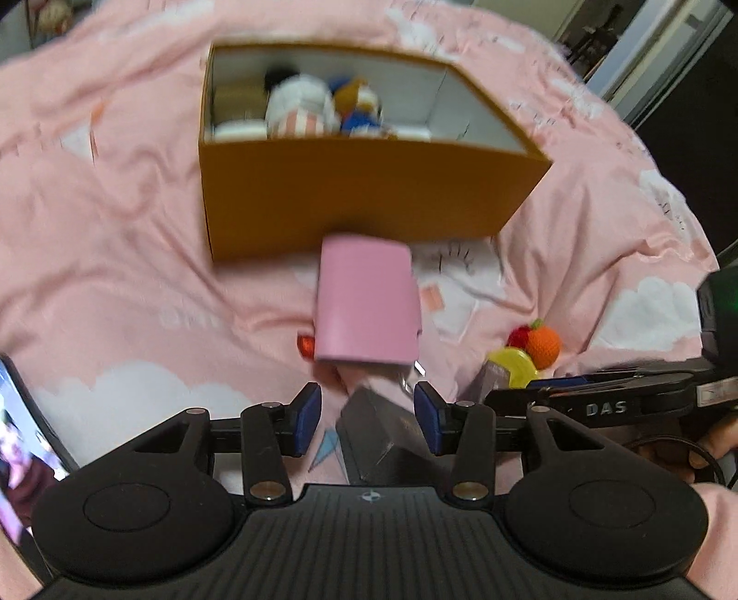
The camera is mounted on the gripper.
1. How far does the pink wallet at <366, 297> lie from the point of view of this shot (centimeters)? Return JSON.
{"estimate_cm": 24.1}
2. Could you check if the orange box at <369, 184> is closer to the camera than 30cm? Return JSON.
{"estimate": true}
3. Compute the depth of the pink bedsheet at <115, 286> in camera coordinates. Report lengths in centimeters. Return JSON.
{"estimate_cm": 15.6}
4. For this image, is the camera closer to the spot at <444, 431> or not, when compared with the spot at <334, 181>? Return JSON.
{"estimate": true}
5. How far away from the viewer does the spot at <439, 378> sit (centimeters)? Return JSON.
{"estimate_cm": 24.9}
